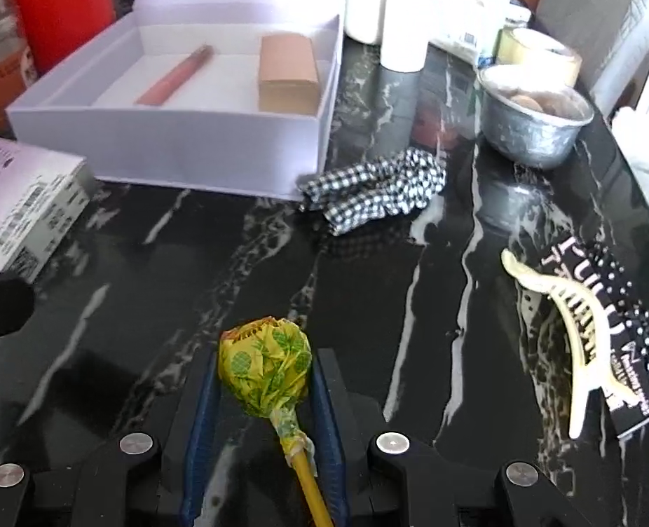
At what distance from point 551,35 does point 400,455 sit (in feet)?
2.813

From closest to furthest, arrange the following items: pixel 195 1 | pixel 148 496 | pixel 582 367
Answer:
pixel 148 496, pixel 582 367, pixel 195 1

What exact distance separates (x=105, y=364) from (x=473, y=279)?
19.6 centimetres

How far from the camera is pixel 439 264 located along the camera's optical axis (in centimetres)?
23.7

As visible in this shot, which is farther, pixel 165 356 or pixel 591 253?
pixel 591 253

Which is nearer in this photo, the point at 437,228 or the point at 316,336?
the point at 316,336

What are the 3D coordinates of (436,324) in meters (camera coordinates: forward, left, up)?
(0.211, -0.057, -0.030)

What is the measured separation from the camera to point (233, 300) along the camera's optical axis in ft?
0.692

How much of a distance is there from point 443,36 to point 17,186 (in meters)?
0.486

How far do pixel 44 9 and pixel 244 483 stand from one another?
1.300 ft

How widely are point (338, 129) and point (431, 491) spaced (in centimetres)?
29.0

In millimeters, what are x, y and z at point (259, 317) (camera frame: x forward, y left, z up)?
(206, 31, -26)

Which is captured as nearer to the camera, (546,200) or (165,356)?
(165,356)

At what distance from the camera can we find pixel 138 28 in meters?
0.379

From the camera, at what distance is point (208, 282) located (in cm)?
21.7

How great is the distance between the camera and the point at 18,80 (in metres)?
0.274

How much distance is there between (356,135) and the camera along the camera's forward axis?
0.317m

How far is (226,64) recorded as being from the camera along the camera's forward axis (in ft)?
1.268

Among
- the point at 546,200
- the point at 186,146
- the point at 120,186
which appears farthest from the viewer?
the point at 546,200

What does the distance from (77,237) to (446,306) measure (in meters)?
0.215

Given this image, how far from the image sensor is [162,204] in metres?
0.253

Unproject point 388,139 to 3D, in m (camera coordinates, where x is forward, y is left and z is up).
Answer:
(0.318, -0.050, 0.094)

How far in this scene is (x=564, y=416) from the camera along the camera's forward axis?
179 mm
